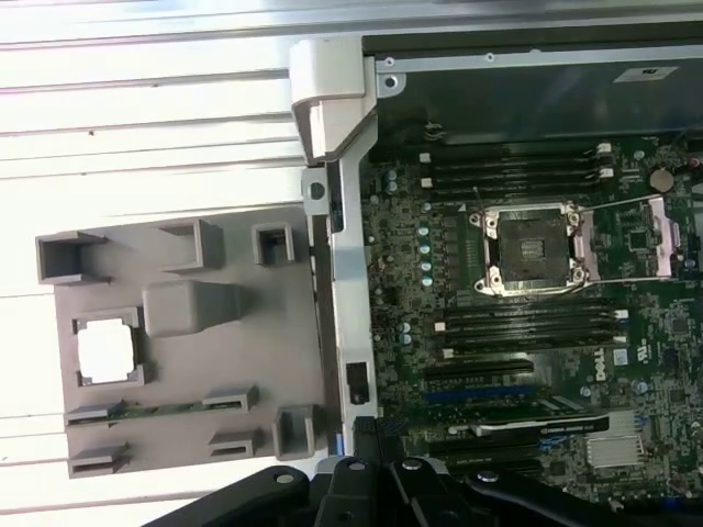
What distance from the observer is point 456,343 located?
356 millimetres

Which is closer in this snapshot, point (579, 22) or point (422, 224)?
point (422, 224)

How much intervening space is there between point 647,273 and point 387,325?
0.739ft

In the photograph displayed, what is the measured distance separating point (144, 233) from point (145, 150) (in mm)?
74

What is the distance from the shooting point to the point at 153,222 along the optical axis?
14.47 inches

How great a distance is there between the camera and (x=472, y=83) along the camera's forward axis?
23.7cm

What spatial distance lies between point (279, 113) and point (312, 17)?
94mm

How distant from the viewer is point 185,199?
376 mm

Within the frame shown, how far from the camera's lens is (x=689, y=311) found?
1.192ft

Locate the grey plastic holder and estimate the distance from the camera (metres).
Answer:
(187, 306), 0.229 metres

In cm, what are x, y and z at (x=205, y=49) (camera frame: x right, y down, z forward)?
(-12.7, -19.5, 38.3)

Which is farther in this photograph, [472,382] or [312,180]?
[472,382]

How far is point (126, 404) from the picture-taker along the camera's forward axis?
361mm

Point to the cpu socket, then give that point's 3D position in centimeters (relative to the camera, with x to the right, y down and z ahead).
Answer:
[531, 250], at (15.0, -1.6, 35.9)

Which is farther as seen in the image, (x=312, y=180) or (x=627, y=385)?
(x=627, y=385)

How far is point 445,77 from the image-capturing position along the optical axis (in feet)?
0.738

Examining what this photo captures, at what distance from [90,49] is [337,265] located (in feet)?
1.107

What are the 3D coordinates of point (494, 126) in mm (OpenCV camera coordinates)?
(112, -111, 335)

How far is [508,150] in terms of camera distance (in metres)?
0.364
